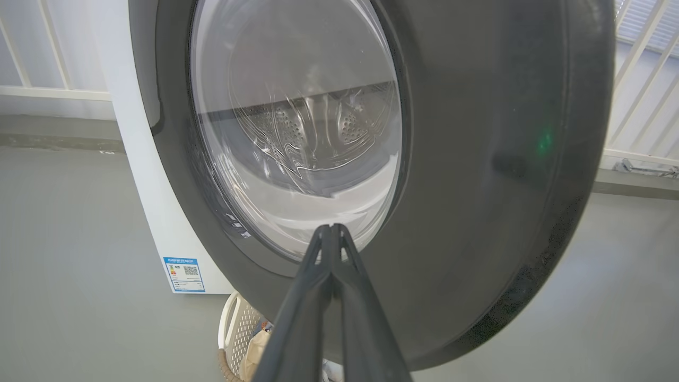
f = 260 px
<question>Camera distance of the door seen at (477, 159), in inches?</question>
<answer>5.1</answer>
<question>the depth at the spot at pixel (100, 86), in inches?</question>
<answer>43.2</answer>
<question>Depth of the spot at pixel (166, 314) from the viewer, in inches?</question>
<answer>21.5</answer>
